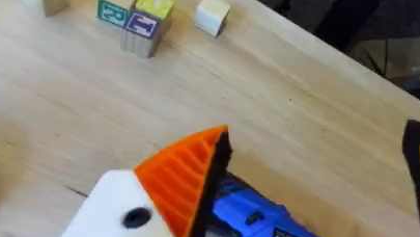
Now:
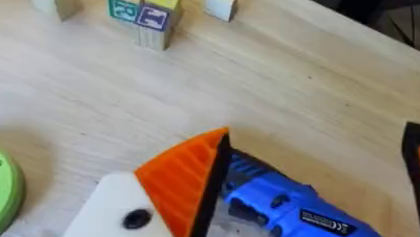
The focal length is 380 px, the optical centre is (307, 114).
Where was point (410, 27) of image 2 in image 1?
[383, 60]
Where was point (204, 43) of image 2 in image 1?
[190, 55]
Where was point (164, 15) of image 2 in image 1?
[153, 23]
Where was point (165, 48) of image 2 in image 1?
[150, 56]
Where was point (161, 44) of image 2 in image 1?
[146, 51]
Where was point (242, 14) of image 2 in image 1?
[229, 30]
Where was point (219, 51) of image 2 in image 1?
[204, 64]
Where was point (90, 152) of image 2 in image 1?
[62, 153]
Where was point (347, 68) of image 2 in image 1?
[327, 94]
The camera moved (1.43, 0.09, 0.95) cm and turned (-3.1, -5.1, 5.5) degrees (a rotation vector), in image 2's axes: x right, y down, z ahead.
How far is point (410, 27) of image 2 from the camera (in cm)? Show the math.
In image 1: (383, 60)
Lens distortion: small
With the camera's turn undone = (383, 60) rotated by (3.1, 5.1, -5.5) degrees = (413, 28)
Parallax in x = 413 - 410 = 3 px, too small to triangulate
Depth: about 173.8 cm
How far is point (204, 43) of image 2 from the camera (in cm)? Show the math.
In image 1: (190, 55)
Lens distortion: small
With the camera's turn undone = (190, 55) rotated by (3.1, 5.1, -5.5) degrees = (219, 45)
Parallax in x = 219 - 204 = 15 px
Pixels from centre = 219 - 307 = -88 px
Depth = (focal length * move right - pixels from centre * move ahead) / parallax = (380 * 1.43 - (-88) * 0.95) / 15 = (543.4 - (-83.6)) / 15 = 627 / 15 = 41.8 cm
